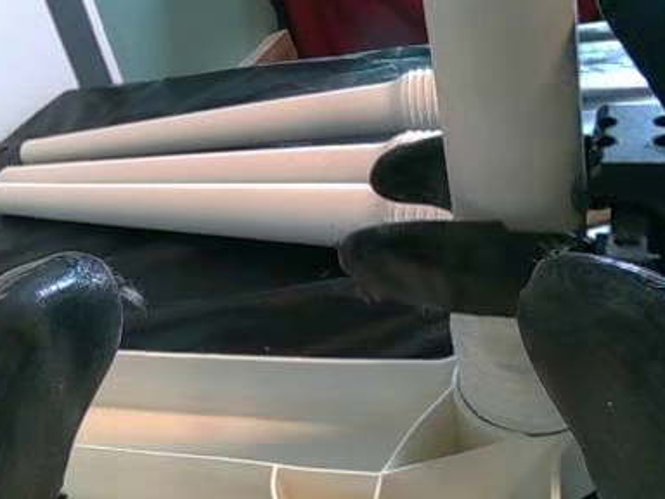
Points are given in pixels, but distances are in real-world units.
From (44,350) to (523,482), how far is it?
205 millimetres

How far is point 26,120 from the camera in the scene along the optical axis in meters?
0.813

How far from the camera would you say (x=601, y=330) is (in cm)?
8.4

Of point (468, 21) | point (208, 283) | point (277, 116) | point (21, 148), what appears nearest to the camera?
point (468, 21)

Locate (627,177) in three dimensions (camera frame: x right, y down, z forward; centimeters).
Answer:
(7.6, -1.9, 18.6)

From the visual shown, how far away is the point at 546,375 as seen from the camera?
3.89 inches

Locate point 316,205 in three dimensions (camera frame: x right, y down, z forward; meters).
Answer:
(-0.009, -0.026, 0.416)

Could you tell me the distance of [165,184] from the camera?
510 mm

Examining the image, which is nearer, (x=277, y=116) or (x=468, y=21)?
(x=468, y=21)

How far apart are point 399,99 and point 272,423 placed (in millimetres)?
282

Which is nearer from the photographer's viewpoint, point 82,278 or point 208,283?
point 82,278

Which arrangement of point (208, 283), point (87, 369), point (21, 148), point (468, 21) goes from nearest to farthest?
point (87, 369) < point (468, 21) < point (208, 283) < point (21, 148)

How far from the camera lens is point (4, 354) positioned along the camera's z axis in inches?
2.71

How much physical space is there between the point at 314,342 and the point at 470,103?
0.719ft

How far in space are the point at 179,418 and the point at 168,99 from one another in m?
0.542

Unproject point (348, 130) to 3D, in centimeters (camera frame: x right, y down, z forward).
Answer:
(1.4, -9.1, 54.1)

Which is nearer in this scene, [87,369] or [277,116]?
[87,369]

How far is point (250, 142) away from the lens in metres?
0.583

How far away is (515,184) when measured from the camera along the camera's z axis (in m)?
0.199

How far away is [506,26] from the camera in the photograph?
0.169 metres

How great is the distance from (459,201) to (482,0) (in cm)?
6.3

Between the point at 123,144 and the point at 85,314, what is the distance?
606 mm

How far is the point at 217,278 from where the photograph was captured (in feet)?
1.473
